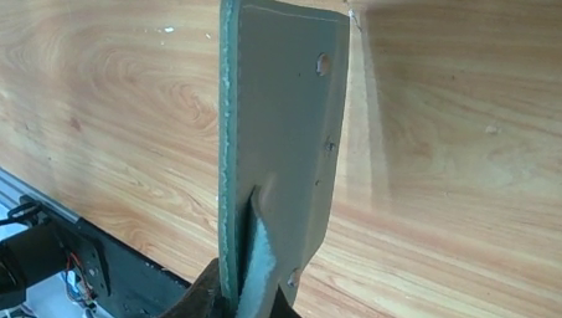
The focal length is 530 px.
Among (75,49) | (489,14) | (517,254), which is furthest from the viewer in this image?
(75,49)

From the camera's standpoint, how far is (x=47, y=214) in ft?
2.044

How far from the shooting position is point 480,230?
0.235 m

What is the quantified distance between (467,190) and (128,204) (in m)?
0.330

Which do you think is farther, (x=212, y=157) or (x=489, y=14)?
(x=212, y=157)

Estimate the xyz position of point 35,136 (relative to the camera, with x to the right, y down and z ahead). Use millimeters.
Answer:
(-272, -25, 581)

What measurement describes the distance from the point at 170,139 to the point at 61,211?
0.951 ft

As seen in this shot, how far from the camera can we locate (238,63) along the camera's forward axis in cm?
10.7

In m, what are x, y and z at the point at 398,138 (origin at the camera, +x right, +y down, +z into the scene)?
(0.054, -0.009, 0.250)

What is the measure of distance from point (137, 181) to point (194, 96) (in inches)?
5.26

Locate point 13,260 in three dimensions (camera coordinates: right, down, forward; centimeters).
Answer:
(-29.4, 11.1, 56.4)

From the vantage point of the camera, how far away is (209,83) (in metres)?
0.334

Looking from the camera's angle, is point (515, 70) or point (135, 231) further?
point (135, 231)

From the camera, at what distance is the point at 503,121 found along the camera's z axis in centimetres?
21.3

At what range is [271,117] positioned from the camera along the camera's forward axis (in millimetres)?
128

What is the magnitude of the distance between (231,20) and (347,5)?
0.498ft

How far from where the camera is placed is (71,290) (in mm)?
669

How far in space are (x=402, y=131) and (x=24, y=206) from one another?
565 mm

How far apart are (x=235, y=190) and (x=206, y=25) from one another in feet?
0.738

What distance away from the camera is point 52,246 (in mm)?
601

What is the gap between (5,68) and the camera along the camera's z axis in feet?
1.870

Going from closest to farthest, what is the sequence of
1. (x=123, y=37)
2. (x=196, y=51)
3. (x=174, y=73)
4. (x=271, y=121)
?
1. (x=271, y=121)
2. (x=196, y=51)
3. (x=174, y=73)
4. (x=123, y=37)

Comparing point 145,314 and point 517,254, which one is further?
point 145,314
